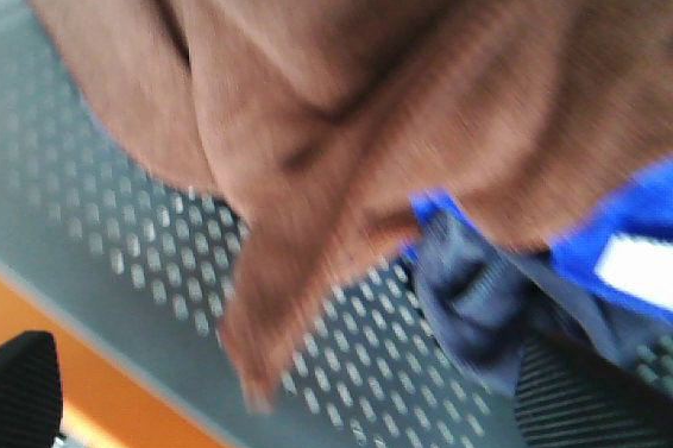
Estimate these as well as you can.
If the brown fuzzy towel at (364, 92) were picked up and set down at the blue cloth at (626, 258), it would have traveled across the image to the right.
Pushing the grey perforated basket at (92, 197) to the brown fuzzy towel at (364, 92) moves it, in depth from the camera, closer
In camera directions, the grey perforated basket at (92, 197) must be moved to the blue cloth at (626, 258) by 20.3 cm to the right, 2.3 cm down and 4.0 cm back.
The brown fuzzy towel at (364, 92) is the target; the vertical direction the blue cloth at (626, 258) needs to travel in the image is up.
